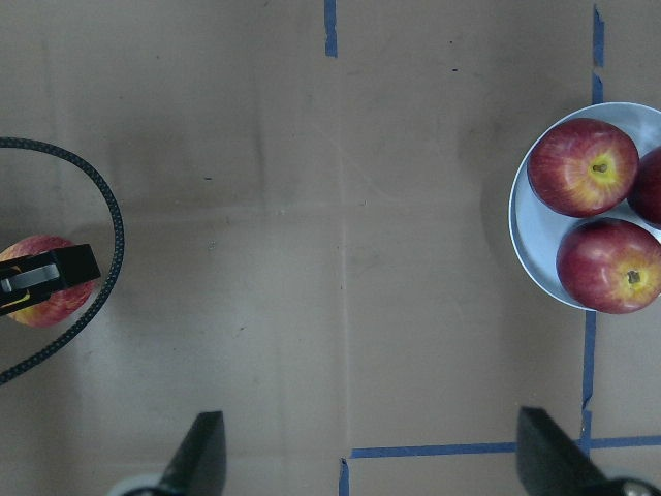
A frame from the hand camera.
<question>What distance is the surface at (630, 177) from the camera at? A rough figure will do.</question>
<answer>About 37cm from the camera.</answer>
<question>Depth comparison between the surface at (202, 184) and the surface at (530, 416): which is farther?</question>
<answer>It would be the surface at (202, 184).</answer>
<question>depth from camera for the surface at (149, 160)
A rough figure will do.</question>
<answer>I'd estimate 43cm.</answer>
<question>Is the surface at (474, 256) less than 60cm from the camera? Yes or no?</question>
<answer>yes</answer>
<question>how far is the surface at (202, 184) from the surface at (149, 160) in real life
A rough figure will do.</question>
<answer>About 5cm, straight-line.</answer>
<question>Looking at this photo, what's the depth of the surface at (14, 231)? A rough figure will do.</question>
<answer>44cm, roughly.</answer>
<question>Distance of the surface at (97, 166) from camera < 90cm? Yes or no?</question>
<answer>yes</answer>
